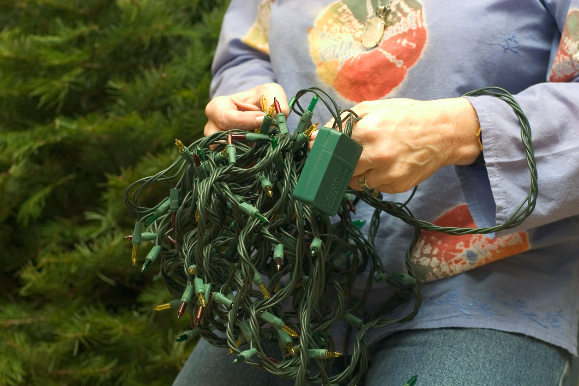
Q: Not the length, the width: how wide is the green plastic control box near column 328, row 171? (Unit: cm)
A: 4.0 cm wide.
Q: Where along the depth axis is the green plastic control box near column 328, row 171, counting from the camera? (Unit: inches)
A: It's roughly 19.9 in from the lens.
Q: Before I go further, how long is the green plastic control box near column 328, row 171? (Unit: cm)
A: Around 6.8 cm long.
